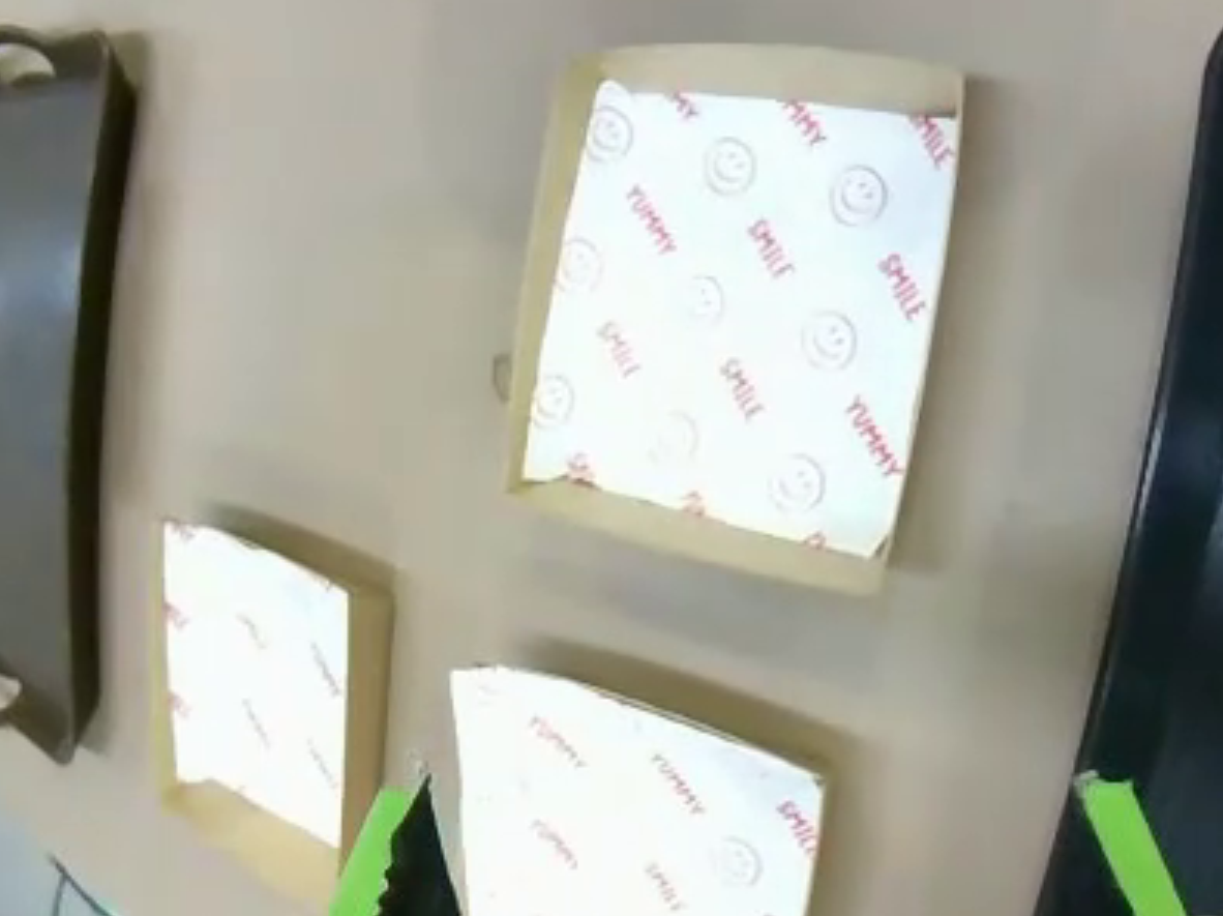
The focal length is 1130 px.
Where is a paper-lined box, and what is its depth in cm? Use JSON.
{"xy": [743, 212], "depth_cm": 34.4}
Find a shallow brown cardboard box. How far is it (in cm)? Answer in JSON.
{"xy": [839, 79], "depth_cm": 32.2}
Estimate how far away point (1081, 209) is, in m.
0.296
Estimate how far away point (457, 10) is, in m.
0.389
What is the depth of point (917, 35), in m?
0.312
